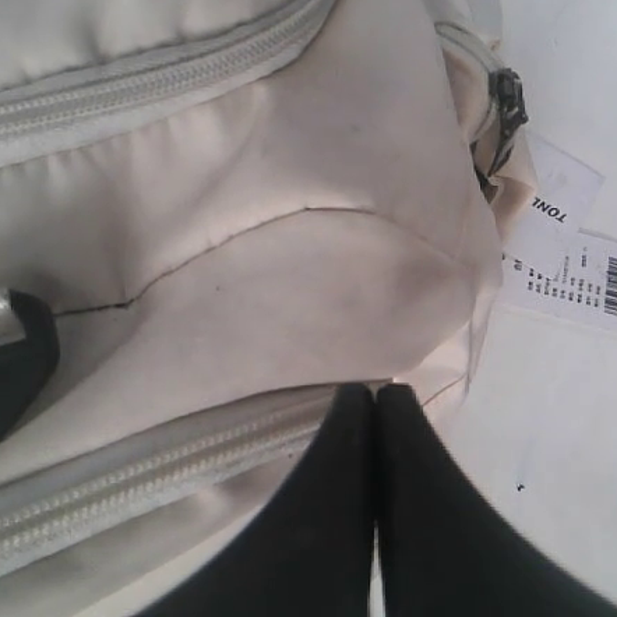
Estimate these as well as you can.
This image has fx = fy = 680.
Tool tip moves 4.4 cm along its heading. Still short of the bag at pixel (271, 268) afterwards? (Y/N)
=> N
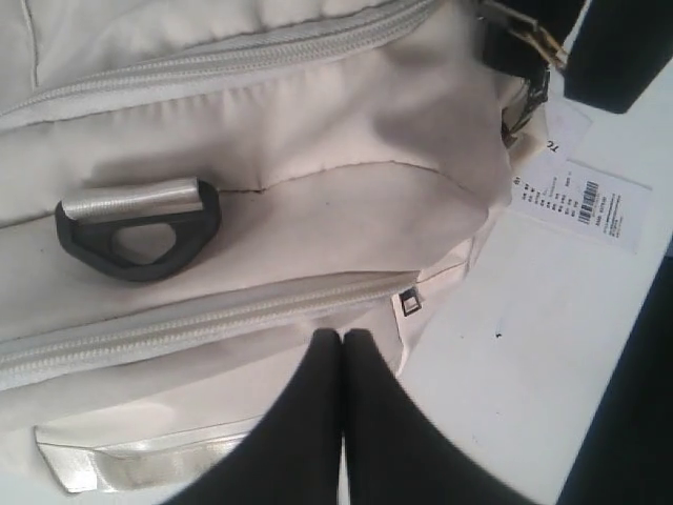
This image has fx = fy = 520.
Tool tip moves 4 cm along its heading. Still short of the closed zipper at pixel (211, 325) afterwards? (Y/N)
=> Y
